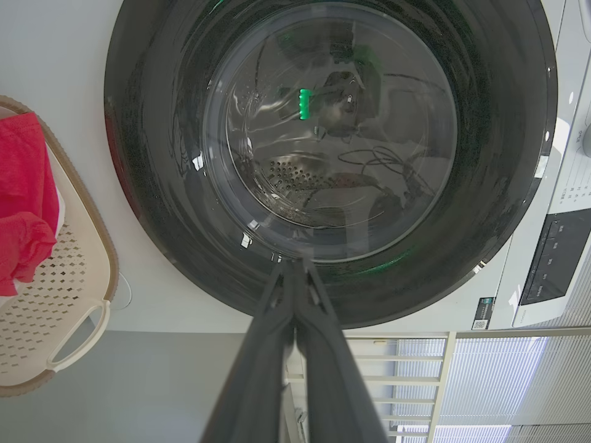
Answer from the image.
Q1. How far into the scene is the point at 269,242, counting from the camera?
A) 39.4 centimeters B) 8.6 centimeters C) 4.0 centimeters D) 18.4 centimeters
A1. A) 39.4 centimeters

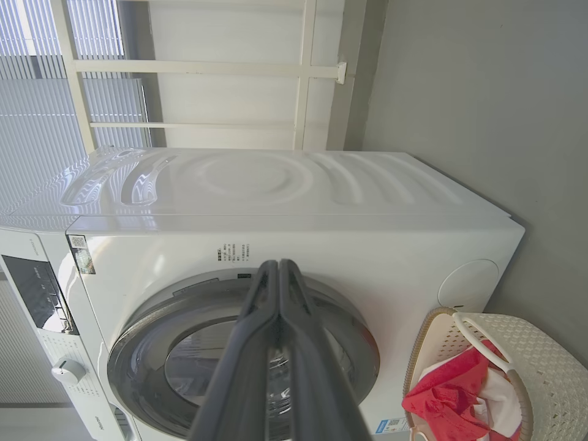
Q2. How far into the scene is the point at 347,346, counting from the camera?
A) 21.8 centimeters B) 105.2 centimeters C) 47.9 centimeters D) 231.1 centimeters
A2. C) 47.9 centimeters

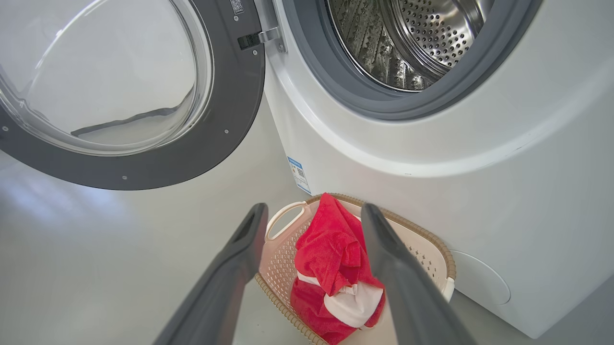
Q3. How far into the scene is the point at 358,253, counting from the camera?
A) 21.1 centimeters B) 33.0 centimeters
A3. B) 33.0 centimeters

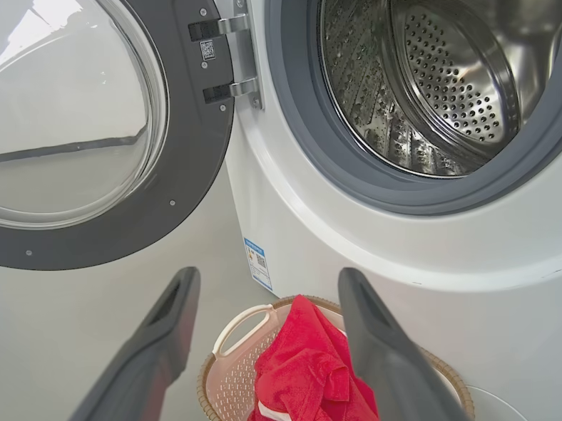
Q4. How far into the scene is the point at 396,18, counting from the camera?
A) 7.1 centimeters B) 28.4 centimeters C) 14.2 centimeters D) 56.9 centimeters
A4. D) 56.9 centimeters

